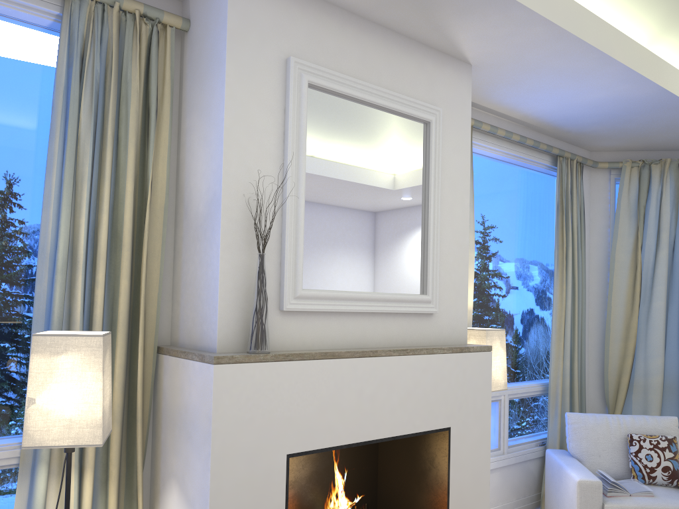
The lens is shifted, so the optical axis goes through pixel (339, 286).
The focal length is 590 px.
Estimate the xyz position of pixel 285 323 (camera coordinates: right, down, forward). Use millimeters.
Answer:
(-200, 140, 2172)

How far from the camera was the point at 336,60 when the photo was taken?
234 cm

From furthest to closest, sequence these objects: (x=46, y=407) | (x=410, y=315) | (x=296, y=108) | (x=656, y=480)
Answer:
1. (x=656, y=480)
2. (x=410, y=315)
3. (x=296, y=108)
4. (x=46, y=407)

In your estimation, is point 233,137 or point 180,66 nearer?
point 233,137

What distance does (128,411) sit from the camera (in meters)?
2.15

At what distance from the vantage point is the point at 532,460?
3.85 meters

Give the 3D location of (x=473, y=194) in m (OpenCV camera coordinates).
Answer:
(0.76, -0.52, 3.35)

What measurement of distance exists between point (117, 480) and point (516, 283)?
277 cm

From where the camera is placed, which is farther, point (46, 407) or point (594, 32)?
point (594, 32)

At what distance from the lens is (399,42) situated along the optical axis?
8.42 feet

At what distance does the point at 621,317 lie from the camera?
4.22 m

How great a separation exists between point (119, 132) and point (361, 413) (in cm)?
137

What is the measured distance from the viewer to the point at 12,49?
6.66 feet

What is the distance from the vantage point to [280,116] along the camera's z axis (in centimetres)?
217

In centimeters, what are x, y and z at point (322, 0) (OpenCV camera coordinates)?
(-7, -112, 230)

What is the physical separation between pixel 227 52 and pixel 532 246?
2.67 metres

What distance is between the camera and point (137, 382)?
2.11 m

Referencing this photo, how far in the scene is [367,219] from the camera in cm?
242

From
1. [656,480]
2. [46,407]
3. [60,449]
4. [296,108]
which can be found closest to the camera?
[46,407]

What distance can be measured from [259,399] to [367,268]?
74 centimetres

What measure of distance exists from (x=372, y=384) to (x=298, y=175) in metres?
0.85

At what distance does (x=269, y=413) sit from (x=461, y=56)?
189cm

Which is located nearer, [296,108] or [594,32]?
[296,108]
